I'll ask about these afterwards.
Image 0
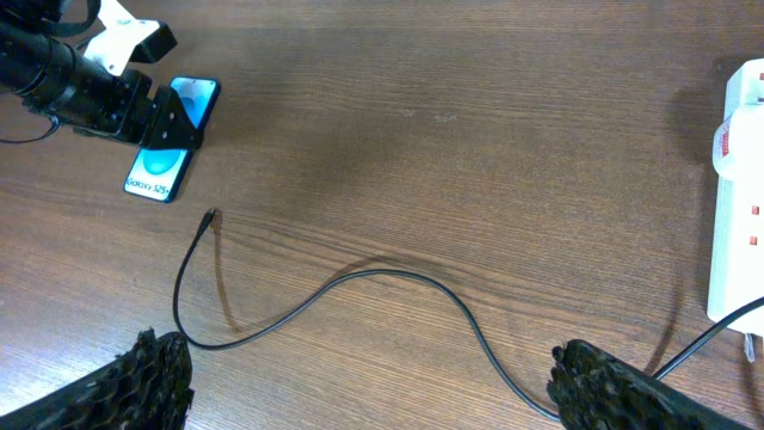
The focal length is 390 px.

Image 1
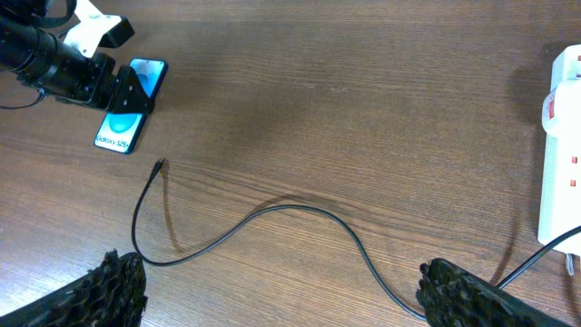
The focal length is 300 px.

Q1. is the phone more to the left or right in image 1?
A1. left

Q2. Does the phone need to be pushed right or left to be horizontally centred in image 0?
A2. right

